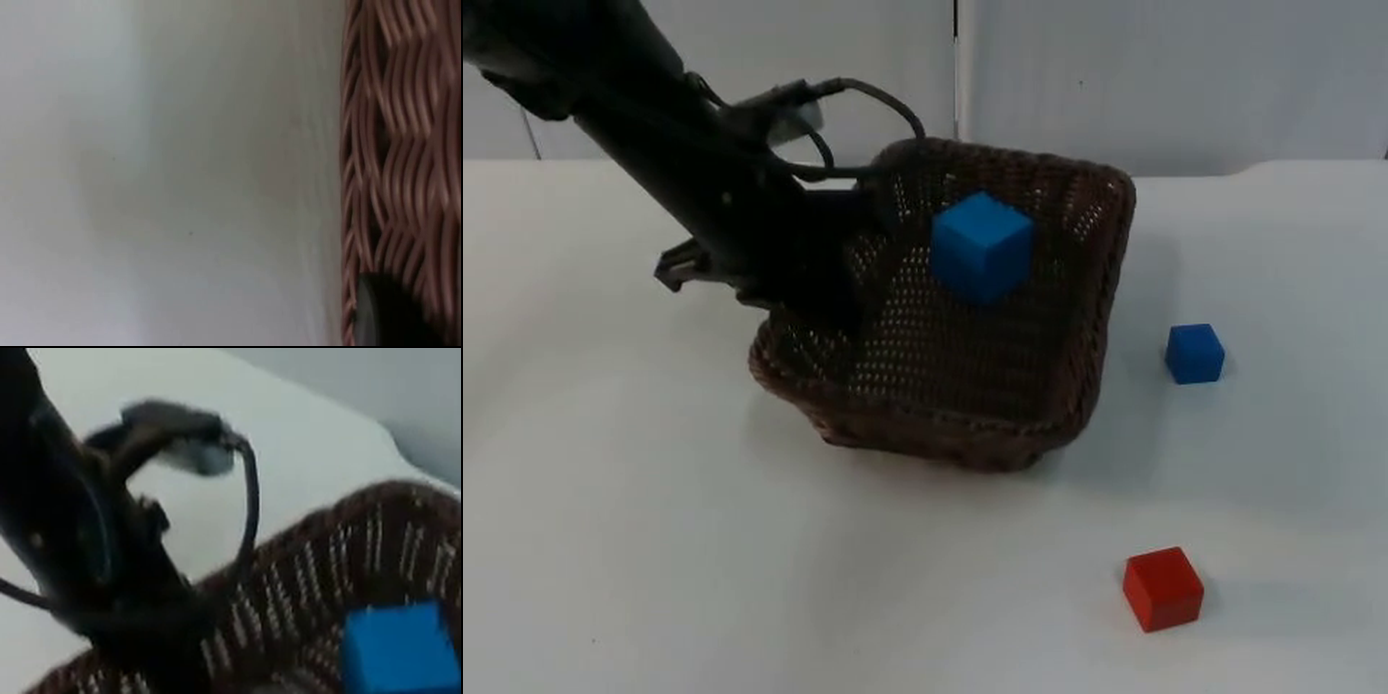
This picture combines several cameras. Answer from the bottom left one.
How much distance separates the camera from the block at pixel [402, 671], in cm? Approximately 58.5 centimetres.
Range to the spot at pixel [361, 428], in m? It's roughly 0.838 metres from the lens.
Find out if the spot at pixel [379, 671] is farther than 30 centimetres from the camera Yes
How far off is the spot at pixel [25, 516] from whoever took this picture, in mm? It's roughly 483 millimetres from the lens.
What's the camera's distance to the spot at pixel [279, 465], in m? The depth is 0.806 metres.
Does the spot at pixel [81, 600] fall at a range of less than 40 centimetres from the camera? No
